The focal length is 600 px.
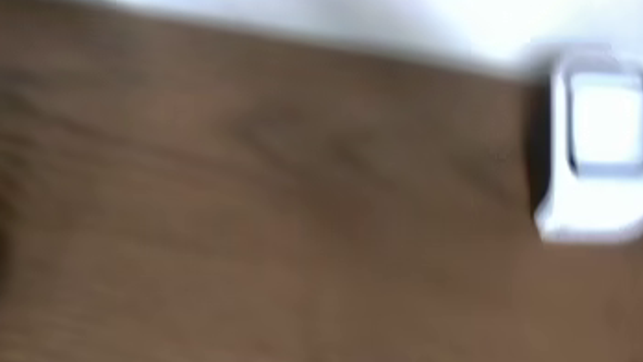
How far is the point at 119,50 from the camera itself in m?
0.522

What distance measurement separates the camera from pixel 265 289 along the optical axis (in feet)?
1.480

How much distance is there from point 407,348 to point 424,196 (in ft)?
0.403

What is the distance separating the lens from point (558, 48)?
49.0cm

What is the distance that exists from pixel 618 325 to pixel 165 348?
0.346 m

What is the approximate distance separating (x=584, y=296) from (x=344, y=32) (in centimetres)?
29.4

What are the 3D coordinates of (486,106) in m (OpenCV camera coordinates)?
(0.147, -0.066, 0.525)

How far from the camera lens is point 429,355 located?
439 millimetres

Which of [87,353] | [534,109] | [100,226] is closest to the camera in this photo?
[87,353]

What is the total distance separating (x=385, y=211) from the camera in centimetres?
48.1

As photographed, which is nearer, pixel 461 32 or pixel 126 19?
pixel 461 32

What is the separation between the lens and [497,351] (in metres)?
0.443

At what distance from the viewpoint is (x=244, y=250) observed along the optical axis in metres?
0.462

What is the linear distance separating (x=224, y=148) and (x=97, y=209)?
0.108 meters

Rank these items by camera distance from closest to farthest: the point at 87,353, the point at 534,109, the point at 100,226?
the point at 87,353 → the point at 100,226 → the point at 534,109

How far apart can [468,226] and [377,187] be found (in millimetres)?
80

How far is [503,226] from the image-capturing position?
48.2 centimetres

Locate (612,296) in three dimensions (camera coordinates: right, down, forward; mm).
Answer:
(234, 93, 465)

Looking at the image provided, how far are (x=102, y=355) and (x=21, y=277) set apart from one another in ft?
0.276

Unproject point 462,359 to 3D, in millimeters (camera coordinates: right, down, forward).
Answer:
(106, 133, 440)

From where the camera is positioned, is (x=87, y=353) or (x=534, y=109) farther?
(x=534, y=109)

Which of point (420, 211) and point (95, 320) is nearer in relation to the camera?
point (95, 320)

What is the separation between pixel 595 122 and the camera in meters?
0.434
